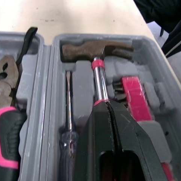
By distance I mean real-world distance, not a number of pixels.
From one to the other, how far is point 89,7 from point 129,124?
0.791ft

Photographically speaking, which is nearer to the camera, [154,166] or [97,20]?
[154,166]

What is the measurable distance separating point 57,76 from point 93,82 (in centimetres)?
3.5

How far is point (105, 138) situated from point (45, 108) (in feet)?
0.232

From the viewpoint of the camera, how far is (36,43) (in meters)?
0.162

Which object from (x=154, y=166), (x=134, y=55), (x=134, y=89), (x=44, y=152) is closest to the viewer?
(x=154, y=166)

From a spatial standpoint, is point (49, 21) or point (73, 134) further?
point (49, 21)

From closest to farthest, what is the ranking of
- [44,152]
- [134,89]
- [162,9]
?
[44,152] → [134,89] → [162,9]

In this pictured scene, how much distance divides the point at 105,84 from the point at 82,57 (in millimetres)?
42

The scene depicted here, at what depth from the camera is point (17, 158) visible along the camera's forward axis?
0.097 m

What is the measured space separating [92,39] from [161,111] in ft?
0.341

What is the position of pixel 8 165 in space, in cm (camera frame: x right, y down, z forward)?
(-5.2, 4.7, 9.3)

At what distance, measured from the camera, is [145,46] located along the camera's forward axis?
17.4 centimetres

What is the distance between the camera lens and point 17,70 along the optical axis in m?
0.138

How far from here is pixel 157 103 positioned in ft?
0.440

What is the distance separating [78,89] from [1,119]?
0.064m

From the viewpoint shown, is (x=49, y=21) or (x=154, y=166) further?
(x=49, y=21)

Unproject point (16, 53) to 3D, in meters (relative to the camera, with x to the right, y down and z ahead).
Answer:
(-0.079, -0.040, 0.159)

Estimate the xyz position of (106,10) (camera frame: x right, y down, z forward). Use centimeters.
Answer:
(2.7, -13.6, 24.8)

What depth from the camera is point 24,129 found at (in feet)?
0.355

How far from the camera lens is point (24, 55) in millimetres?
149

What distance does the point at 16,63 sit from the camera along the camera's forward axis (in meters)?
0.147

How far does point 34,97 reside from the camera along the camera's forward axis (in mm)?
123
